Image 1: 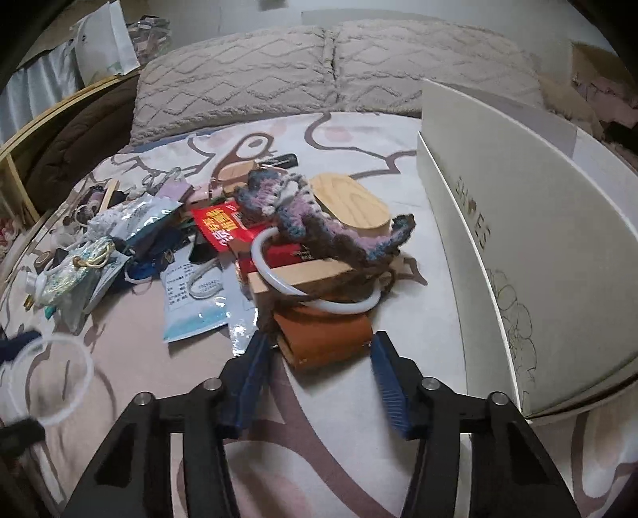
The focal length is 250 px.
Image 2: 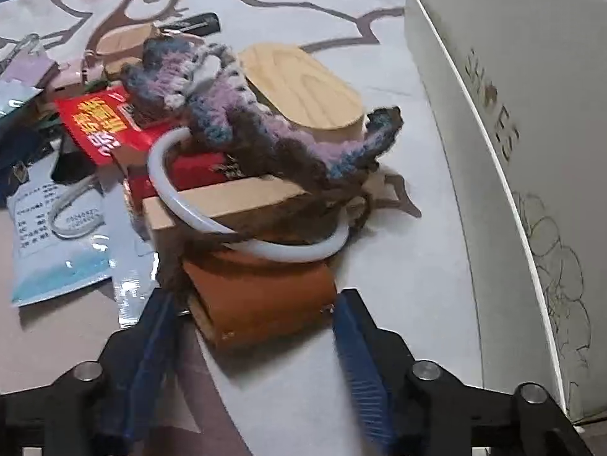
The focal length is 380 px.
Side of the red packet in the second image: left.
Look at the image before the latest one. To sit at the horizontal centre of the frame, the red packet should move right.
